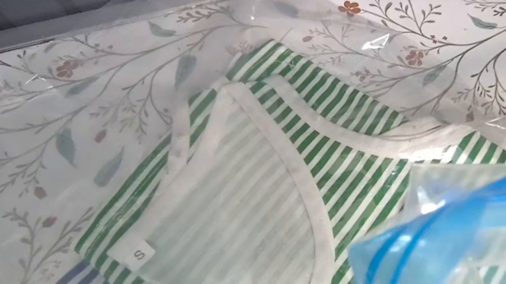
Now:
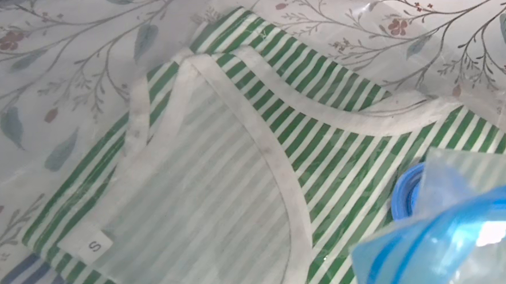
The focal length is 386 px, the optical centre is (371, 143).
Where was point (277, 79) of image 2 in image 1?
[304, 105]
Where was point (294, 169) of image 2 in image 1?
[319, 187]
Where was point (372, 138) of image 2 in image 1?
[390, 160]
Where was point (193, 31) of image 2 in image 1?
[228, 61]
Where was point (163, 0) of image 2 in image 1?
[202, 33]
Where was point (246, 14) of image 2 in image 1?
[276, 46]
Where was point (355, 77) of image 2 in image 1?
[375, 104]
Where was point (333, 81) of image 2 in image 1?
[355, 107]
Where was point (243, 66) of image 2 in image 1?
[273, 93]
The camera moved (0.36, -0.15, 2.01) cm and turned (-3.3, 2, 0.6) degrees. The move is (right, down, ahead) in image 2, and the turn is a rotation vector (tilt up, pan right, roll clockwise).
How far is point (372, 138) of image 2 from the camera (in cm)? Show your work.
In image 1: (390, 160)
Lens distortion: small
Without the rotation = (390, 160) rotated by (3.3, -2, -0.6) degrees = (377, 138)
Disparity in x = 377 − 372 = 5 px, too small to triangulate
Estimated depth ≈ 25.6 cm
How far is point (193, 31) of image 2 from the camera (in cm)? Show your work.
In image 1: (228, 61)
Lens distortion: small, but non-square pixels can throw off triangulation
Estimated depth ≈ 29.3 cm
